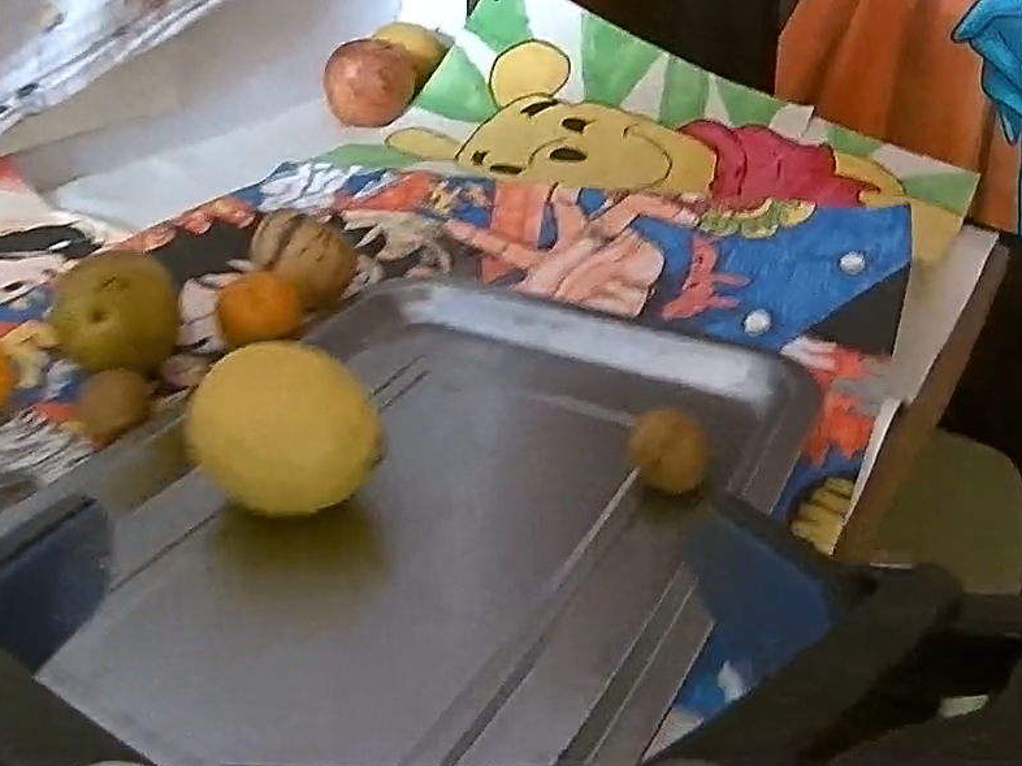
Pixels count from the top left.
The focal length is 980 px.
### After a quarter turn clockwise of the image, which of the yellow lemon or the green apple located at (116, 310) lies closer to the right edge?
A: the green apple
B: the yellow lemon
A

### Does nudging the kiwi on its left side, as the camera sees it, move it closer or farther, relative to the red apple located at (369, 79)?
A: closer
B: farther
A

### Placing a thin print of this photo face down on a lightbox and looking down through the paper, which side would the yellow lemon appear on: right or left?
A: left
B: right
B

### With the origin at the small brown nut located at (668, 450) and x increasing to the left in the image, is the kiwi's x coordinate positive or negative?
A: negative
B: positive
B

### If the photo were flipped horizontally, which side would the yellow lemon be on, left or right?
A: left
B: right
B

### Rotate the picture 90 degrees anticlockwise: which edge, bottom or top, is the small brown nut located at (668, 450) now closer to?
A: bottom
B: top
B

